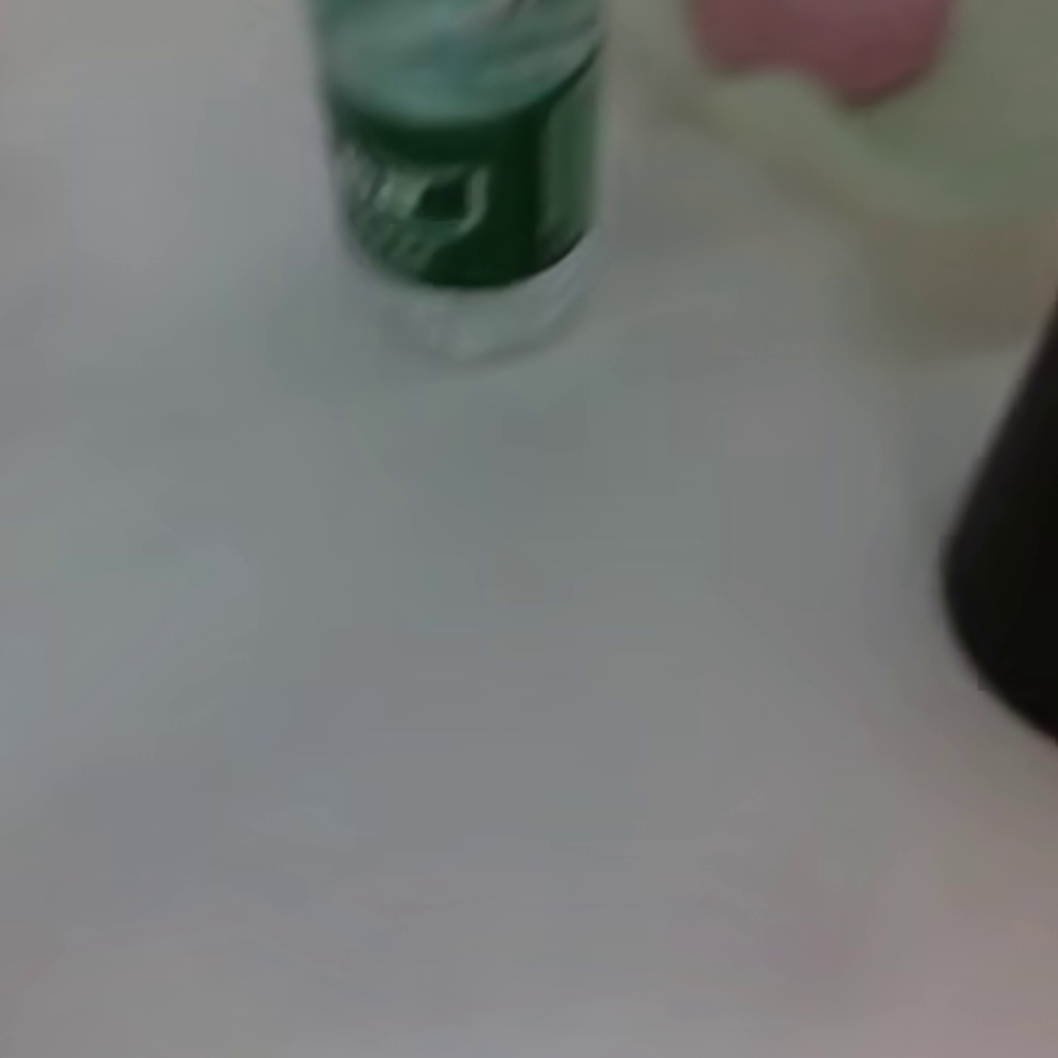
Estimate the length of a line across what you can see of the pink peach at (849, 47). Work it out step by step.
Real size ≈ 5.7 cm
Endpoints: (701, 47), (940, 47)
Size in the image = 940 - 701 = 239 px
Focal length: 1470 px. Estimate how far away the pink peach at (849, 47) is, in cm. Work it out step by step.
Depth = focal length × real size / size in the image = 1470 × 5.7 / 239 = 35.1 cm
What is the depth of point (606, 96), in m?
0.391
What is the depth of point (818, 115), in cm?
36.2
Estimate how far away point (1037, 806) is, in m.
0.287
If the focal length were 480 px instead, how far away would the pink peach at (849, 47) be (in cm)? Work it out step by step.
Depth = focal length × real size / size in the image = 480 × 5.7 / 239 = 11.4 cm
